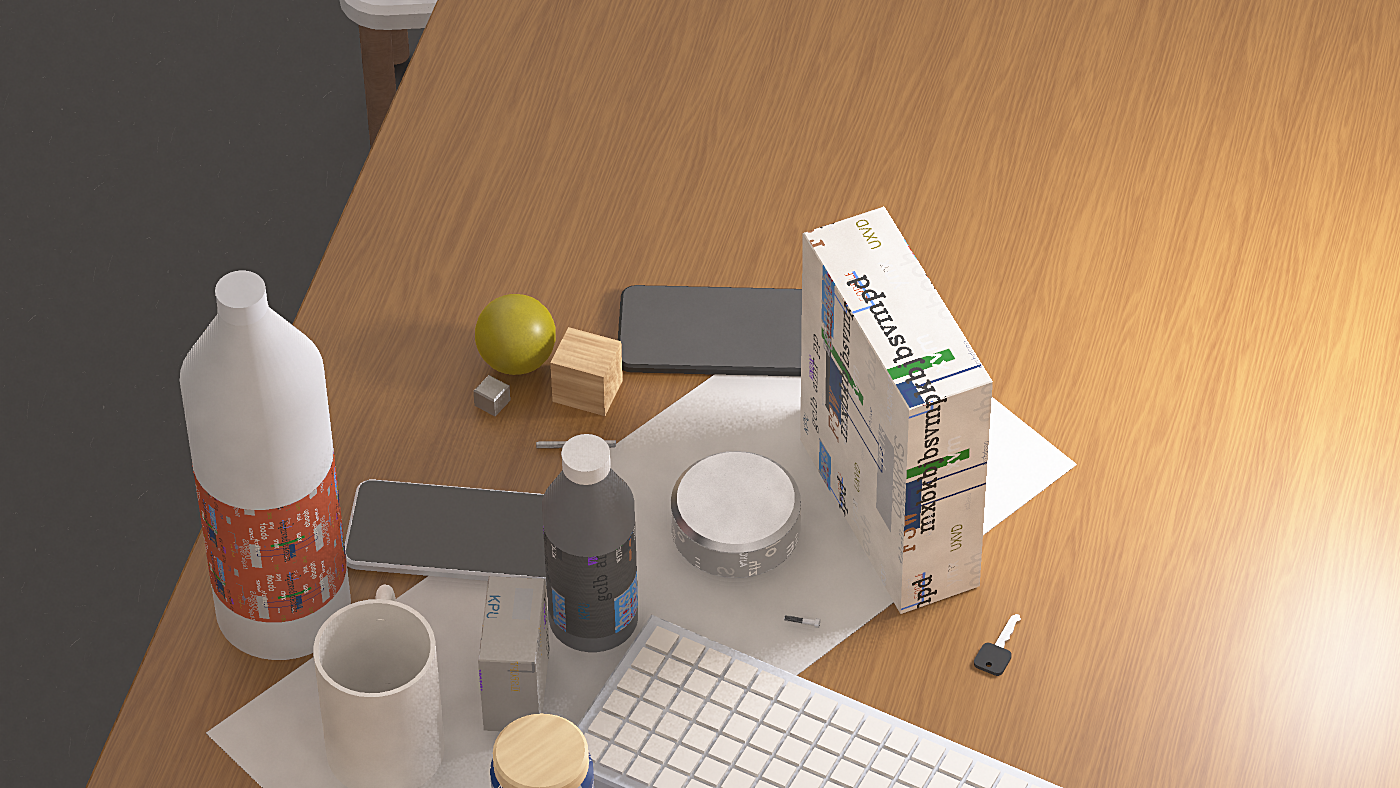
depth of the phone at (445, 531): 2.9 meters
depth of the can at (735, 514): 2.9 meters
depth of the bottle at (264, 474): 2.7 meters
depth of the box at (513, 650): 2.7 meters
depth of the surface at (94, 753): 3.9 meters
depth of the surface at (565, 360): 2.9 meters
